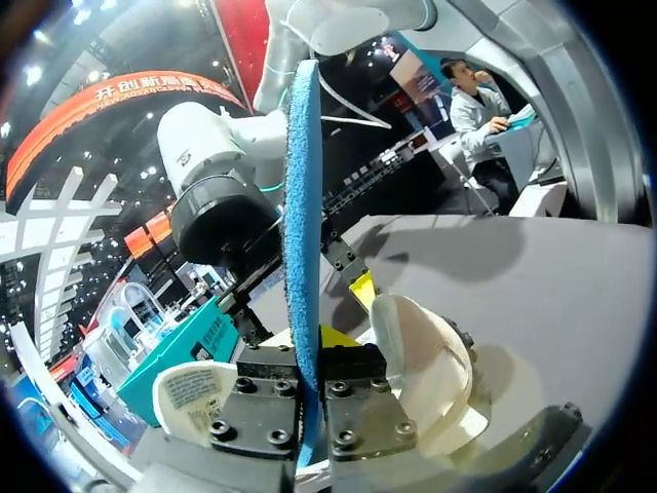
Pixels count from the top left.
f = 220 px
<question>camera to the point at (376, 78) distance pls</question>
<answer>3.46 m</answer>
<question>Figure out whether the point at (200, 172) or the point at (195, 247) is nearer the camera.</question>
<answer>the point at (195, 247)</answer>
<question>Give the depth of the point at (351, 144) relative to the camera.</question>
<answer>2.31 m</answer>
<question>what is the distance from camera to the point at (160, 209) minus the distance to the point at (346, 157)</question>
<answer>2.77 m</answer>
